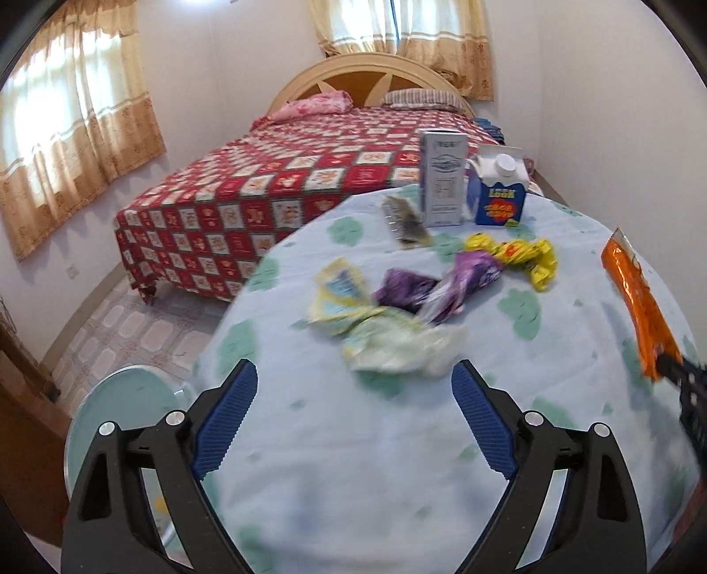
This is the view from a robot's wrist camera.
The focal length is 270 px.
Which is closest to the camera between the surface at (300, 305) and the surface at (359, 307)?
the surface at (359, 307)
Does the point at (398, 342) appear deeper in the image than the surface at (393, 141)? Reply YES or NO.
NO
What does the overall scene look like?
A gripper is reaching over a table with a pale, green-patterned cloth, where several crumpled wrappers and a couple of cartons are lying or standing. Another gripper at the right holds an orange wrapper. Behind the table is a bedroom with a large bed and curtained windows.
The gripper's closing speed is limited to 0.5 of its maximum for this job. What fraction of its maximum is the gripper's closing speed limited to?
The closing speed is limited to 0.5 of its maximum.
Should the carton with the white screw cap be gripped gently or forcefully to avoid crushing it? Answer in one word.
Gently
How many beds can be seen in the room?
There is one bed.
